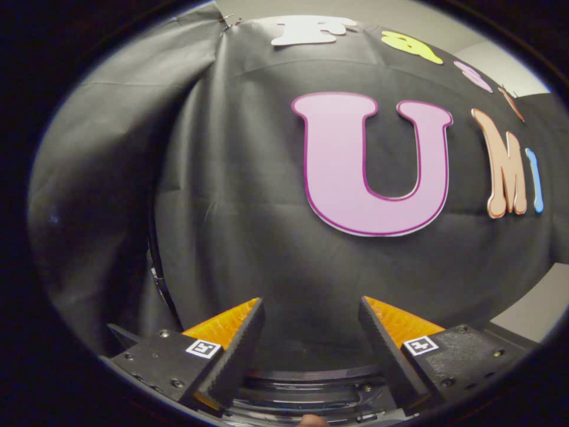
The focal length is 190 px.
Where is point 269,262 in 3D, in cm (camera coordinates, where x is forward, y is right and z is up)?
(32.1, -2.6, -9.4)

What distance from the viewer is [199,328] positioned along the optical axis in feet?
0.29

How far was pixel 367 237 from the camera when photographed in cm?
29.4

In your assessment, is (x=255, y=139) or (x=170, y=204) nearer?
(x=170, y=204)

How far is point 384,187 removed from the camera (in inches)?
11.20

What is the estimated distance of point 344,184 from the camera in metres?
0.30

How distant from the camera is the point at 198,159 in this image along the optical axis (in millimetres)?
309

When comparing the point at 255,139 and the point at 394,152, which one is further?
the point at 255,139

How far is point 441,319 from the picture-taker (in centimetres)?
26.1

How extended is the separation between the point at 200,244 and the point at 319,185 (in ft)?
0.75

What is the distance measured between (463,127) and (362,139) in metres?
0.26

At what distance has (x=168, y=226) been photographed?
0.949 ft

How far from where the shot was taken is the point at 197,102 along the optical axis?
293mm

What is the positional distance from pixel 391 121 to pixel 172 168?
15.48 inches

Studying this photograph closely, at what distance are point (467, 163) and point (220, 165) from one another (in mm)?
475

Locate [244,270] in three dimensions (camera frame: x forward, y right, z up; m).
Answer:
(0.325, -0.073, -0.114)

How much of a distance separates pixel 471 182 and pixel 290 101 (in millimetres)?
398

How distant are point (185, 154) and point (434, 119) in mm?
463

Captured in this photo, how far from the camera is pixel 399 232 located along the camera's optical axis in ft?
0.92

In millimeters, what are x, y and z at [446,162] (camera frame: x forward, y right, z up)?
(251, 286, 113)
